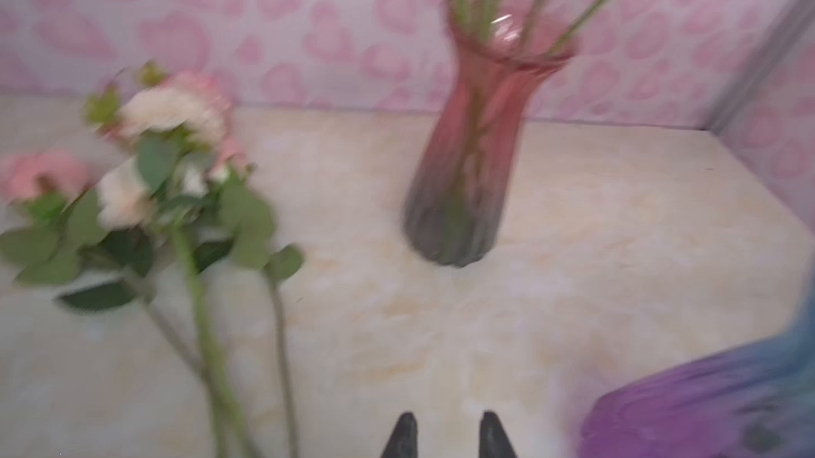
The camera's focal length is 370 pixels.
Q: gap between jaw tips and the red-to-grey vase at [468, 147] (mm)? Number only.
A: 235
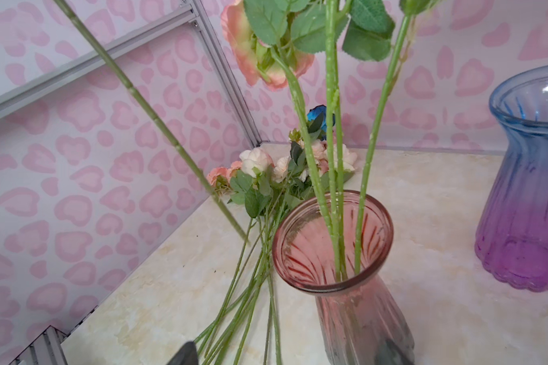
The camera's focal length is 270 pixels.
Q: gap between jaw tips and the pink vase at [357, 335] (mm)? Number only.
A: 180
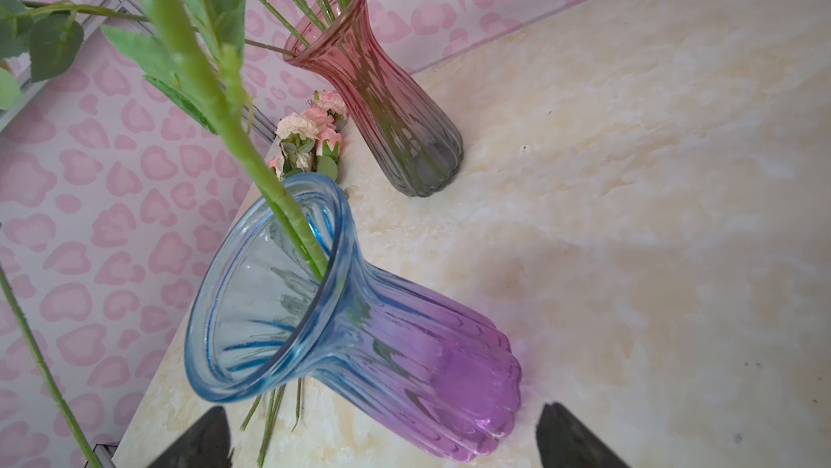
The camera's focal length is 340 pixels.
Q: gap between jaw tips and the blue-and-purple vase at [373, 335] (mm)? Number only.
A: 71
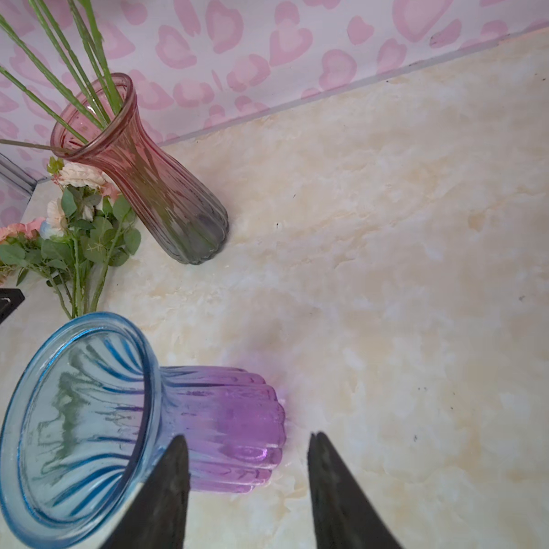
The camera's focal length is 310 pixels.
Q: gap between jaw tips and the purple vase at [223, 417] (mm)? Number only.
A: 137
